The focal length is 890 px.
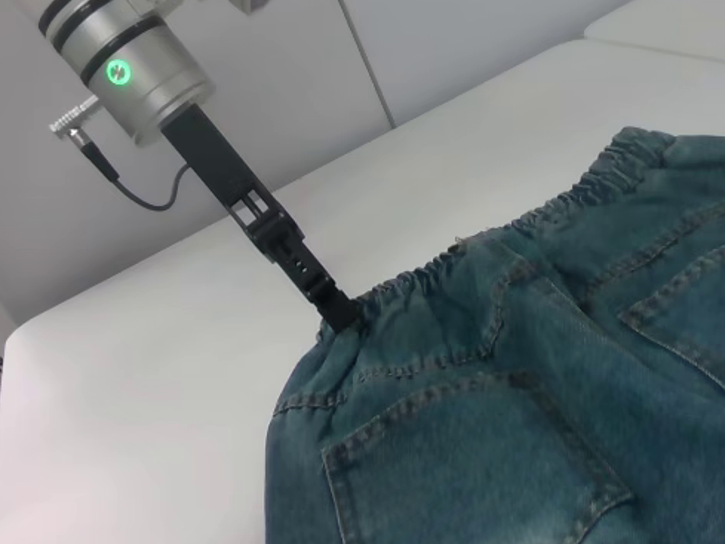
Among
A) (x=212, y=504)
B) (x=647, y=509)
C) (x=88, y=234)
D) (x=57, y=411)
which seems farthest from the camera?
(x=88, y=234)

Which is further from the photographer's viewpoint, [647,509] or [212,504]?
[212,504]

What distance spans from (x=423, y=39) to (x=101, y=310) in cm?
38.7

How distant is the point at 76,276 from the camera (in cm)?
84.4

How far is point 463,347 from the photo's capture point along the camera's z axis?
476 millimetres

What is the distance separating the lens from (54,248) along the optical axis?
0.828 m

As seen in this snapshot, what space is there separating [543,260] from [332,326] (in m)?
0.127

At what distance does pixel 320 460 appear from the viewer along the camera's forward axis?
44.0 centimetres

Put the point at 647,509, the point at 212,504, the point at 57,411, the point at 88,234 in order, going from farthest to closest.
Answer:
1. the point at 88,234
2. the point at 57,411
3. the point at 212,504
4. the point at 647,509

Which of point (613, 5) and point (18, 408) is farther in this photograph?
point (613, 5)

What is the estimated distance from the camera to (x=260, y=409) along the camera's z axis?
1.741 ft

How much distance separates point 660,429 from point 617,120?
36.8 cm

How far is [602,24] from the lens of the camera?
88.5 cm

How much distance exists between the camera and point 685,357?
1.335 ft

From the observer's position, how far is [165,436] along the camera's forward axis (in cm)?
55.1

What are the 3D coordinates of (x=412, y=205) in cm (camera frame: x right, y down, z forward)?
(3.9, -5.2, 69.8)

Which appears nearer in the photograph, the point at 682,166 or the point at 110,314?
the point at 682,166

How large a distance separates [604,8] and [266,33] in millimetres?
345

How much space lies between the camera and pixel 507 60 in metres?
0.888

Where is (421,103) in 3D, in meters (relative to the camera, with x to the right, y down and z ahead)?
(0.058, -0.167, 0.879)

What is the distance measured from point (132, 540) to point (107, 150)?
42.5 centimetres

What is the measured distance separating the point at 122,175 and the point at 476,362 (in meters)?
0.468

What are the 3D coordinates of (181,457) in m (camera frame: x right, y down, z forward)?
(-0.103, 0.106, 0.521)
